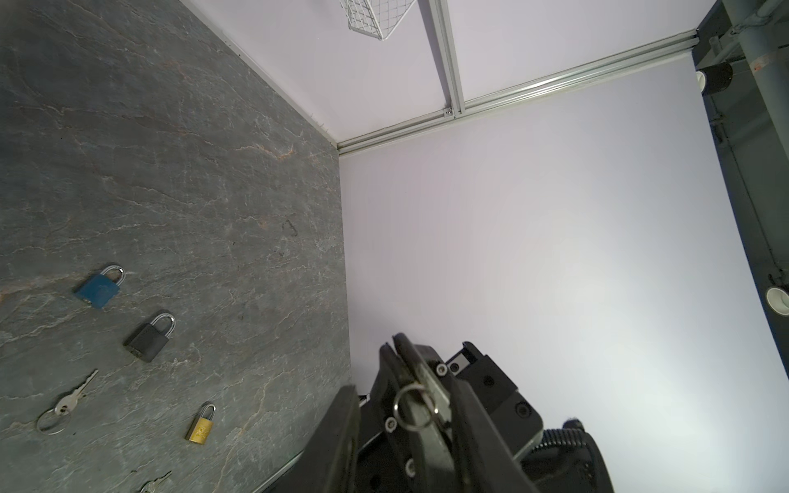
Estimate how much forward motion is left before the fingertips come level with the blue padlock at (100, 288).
About 17.8 centimetres
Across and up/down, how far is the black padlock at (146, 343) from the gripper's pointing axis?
Left 28.6 centimetres and down 14.9 centimetres
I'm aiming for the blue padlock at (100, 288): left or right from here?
Left
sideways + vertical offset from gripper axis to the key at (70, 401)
Left 30.9 centimetres and down 15.5 centimetres
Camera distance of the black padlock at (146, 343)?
About 31.5 centimetres
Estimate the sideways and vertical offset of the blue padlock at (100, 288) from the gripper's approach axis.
Left 30.7 centimetres and down 8.0 centimetres
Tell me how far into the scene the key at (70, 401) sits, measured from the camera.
About 26.1 centimetres
